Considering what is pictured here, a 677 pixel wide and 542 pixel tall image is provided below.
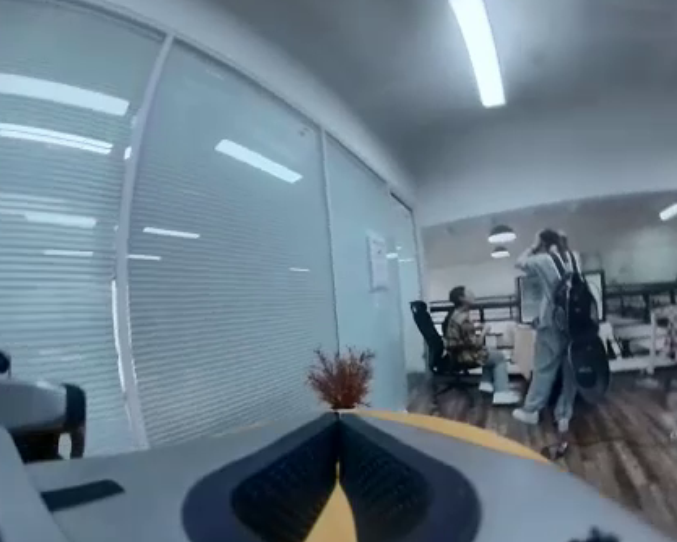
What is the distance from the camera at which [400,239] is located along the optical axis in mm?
2555

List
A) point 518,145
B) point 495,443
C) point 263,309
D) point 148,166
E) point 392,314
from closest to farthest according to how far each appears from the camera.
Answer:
point 495,443 < point 148,166 < point 263,309 < point 392,314 < point 518,145

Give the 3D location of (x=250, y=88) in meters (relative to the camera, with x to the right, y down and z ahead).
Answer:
(-0.460, -0.968, 1.104)

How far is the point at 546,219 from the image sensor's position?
3.735 m

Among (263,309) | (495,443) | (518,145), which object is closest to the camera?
(495,443)

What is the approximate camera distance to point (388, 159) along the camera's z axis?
8.606 ft

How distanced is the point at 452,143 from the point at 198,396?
3.810m

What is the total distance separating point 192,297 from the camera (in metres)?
0.781

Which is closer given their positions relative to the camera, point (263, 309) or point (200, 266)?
point (200, 266)

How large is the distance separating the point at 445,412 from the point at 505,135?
11.190 ft

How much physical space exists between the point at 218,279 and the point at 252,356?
13.34 inches

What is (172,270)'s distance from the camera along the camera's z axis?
0.736m

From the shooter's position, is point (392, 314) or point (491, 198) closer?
point (392, 314)

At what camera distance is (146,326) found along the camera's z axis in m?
0.637

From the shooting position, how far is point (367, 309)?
1.782m

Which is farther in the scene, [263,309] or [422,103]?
[422,103]

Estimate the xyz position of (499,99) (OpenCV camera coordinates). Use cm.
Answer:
(141.8, -156.1, 172.8)

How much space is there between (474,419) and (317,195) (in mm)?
2171

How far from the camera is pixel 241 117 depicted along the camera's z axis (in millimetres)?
1042

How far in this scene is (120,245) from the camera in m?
0.604

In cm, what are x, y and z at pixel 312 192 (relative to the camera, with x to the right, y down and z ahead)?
(-15.3, -46.6, 141.8)

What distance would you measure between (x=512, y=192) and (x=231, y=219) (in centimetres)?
315.0

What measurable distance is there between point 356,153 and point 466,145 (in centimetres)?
202.7
